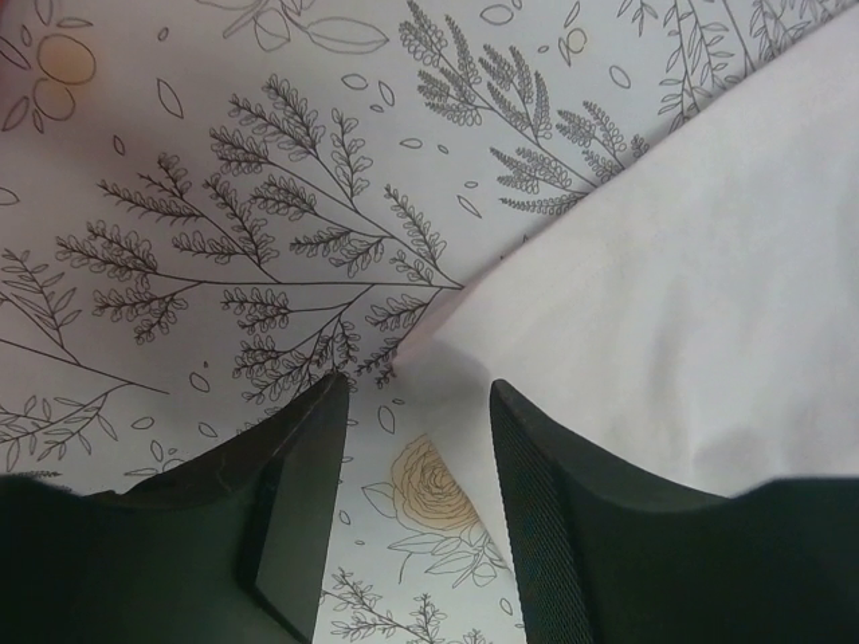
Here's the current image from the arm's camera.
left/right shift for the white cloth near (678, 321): right: 9 cm
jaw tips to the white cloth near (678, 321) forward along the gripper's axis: 3 cm
